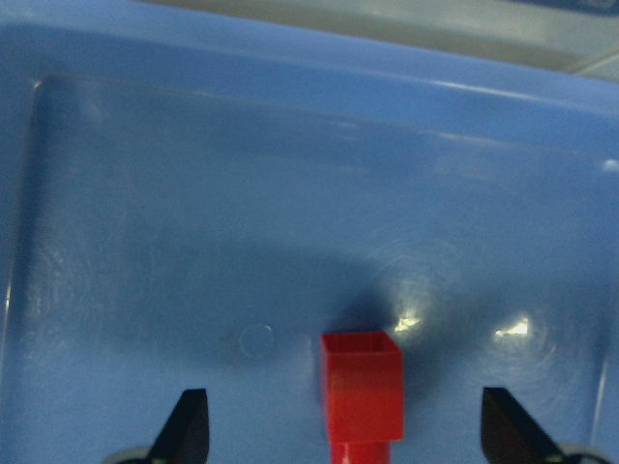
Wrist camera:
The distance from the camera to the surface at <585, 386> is 22.6cm.
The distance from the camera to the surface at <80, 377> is 20.5cm.
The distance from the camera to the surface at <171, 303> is 20.8cm.
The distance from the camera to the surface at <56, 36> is 17.6cm.
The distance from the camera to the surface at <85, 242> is 20.4cm.
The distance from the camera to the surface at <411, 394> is 21.9cm.
